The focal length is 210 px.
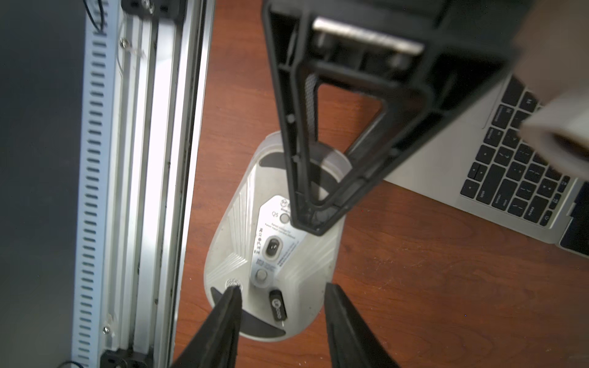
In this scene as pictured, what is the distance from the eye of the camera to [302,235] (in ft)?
0.307

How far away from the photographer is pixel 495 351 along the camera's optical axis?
0.269 metres

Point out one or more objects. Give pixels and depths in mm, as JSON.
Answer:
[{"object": "wireless mouse receiver", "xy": [278, 308], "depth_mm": 100}, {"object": "counter", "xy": [429, 286], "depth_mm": 261}, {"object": "grey mouse", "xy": [229, 248], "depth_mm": 101}, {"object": "laptop", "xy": [446, 178], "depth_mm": 236}]

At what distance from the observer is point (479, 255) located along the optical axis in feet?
0.824

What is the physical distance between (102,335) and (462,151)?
52.4 centimetres

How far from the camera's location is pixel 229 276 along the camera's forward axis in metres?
0.103

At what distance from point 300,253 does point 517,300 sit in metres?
0.342

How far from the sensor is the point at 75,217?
276 mm

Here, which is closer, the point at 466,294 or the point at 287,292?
the point at 287,292

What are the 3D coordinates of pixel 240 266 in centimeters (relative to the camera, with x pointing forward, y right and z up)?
(10.1, -2.2, -3.9)

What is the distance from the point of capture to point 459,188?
237 millimetres

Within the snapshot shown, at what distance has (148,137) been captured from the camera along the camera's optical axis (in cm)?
25.5

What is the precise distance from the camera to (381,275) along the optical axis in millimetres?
264

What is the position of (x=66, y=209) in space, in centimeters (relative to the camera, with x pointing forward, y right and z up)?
(27.5, -29.3, -3.5)

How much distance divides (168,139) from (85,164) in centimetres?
11.5

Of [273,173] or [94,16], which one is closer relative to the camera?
[273,173]

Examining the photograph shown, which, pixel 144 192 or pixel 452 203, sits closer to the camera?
pixel 452 203

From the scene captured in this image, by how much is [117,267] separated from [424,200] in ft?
1.331
